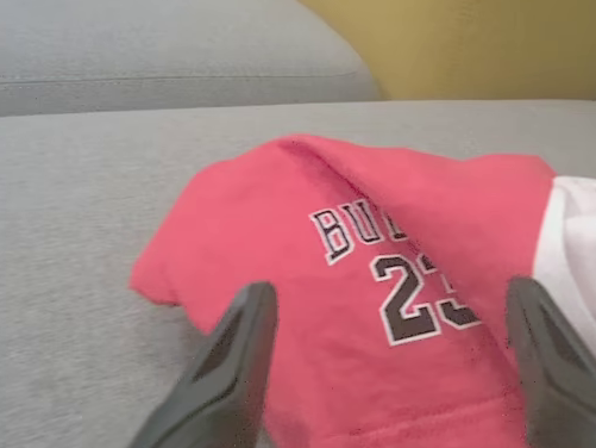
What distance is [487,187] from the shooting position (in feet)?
0.57

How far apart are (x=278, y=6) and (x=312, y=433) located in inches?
25.98

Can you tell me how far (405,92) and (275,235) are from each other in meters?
0.55

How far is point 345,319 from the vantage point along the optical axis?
17.6cm

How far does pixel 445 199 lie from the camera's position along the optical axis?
0.567ft

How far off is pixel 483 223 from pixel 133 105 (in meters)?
0.45

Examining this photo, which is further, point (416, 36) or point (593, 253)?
point (416, 36)

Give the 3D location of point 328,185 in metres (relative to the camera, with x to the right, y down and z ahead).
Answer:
(0.011, -0.014, 0.209)

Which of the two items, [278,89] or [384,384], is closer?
[384,384]

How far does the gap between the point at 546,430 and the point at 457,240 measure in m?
0.09

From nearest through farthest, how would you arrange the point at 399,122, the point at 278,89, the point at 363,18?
the point at 399,122, the point at 278,89, the point at 363,18

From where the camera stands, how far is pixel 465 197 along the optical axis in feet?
0.56

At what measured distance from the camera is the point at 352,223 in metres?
0.20

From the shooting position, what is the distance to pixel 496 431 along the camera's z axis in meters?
0.16

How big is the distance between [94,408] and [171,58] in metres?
0.43

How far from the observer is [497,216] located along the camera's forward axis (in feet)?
0.53

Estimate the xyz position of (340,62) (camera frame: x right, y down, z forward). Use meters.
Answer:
(0.050, -0.181, 0.661)

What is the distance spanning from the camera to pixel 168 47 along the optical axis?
0.58 metres

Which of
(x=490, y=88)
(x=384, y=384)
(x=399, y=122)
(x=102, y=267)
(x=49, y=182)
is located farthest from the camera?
(x=490, y=88)

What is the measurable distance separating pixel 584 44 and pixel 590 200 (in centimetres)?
62.4

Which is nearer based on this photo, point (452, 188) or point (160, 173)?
point (452, 188)

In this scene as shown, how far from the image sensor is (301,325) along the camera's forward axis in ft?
0.57

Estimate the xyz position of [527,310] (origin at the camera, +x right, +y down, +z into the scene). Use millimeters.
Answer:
(37, 14, 90)
